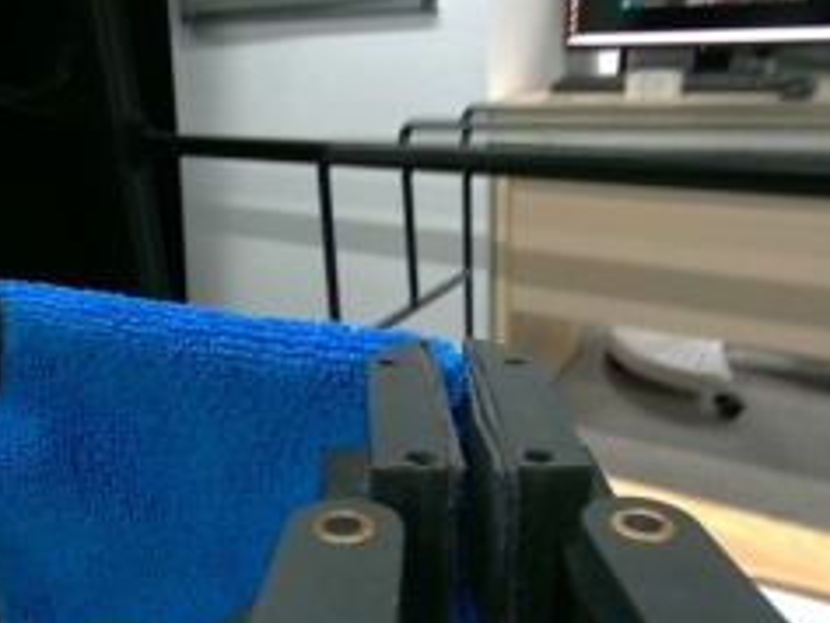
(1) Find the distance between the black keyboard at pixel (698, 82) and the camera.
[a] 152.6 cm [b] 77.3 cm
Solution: a
